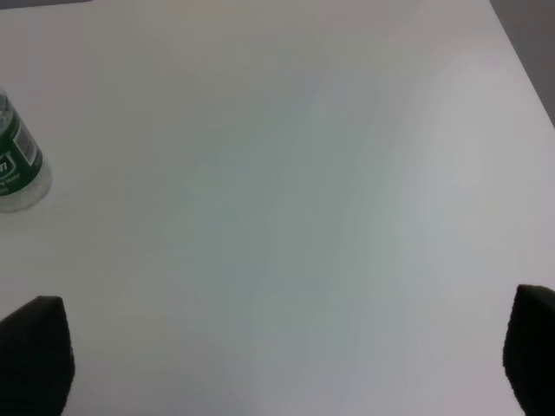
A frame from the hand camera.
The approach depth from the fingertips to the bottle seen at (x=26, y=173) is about 28.3 centimetres.
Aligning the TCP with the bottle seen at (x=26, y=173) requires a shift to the left.
